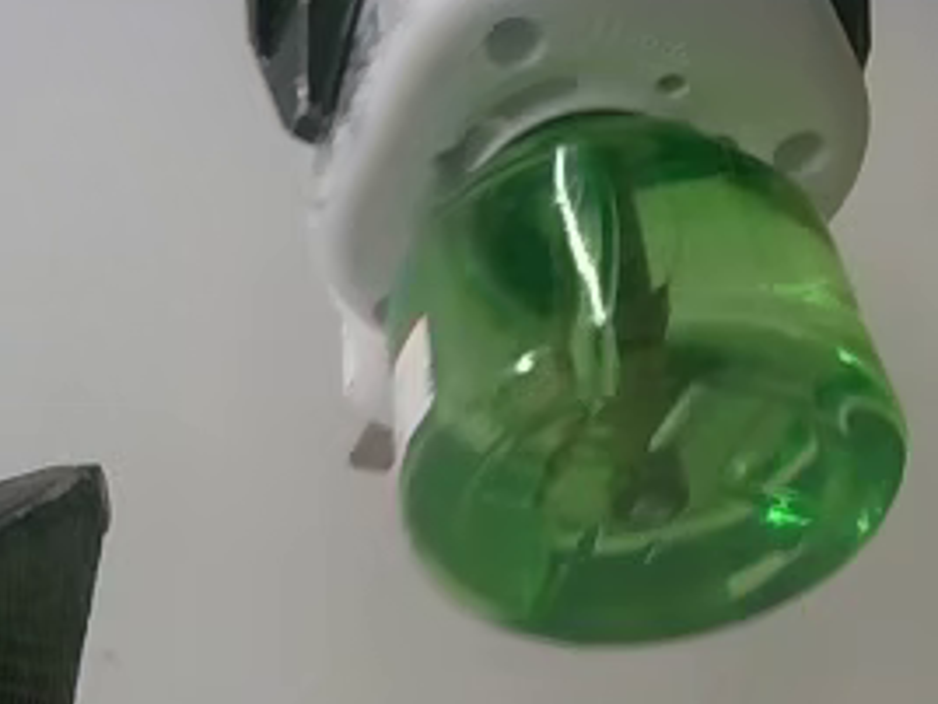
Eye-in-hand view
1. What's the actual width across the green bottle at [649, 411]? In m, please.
0.046 m.
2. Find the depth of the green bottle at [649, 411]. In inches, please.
5.0 in.
